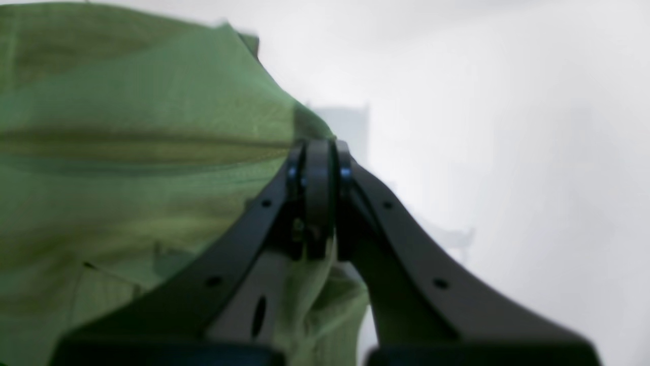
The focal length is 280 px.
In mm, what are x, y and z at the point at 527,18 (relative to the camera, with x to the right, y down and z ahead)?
(117, -96, 160)

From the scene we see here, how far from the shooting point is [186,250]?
0.480 ft

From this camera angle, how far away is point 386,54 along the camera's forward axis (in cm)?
15.8

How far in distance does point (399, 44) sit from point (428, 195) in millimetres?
91

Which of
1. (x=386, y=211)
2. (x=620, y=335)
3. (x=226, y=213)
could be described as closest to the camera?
(x=386, y=211)

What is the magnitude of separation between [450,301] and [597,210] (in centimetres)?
20.6

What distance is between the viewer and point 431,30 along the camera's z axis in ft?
0.516

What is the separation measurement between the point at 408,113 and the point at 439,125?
0.020m

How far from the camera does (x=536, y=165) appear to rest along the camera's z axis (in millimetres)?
173

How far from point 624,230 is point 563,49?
13.3 centimetres

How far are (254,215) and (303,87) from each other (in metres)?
0.100

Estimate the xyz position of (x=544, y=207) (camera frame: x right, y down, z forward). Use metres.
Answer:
(0.142, 0.016, 0.181)

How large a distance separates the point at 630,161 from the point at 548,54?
92mm

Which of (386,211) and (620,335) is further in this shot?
(620,335)

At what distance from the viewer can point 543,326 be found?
1.89 inches

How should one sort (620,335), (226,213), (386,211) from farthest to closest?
(620,335)
(226,213)
(386,211)

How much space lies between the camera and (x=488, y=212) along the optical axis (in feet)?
0.590

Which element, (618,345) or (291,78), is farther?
(618,345)

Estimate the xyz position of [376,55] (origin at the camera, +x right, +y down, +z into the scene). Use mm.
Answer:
(28, -73, 157)

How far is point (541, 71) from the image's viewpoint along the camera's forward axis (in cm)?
16.2

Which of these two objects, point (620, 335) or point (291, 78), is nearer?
point (291, 78)

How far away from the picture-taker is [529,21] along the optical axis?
0.160 metres

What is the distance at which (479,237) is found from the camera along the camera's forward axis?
18.4 centimetres
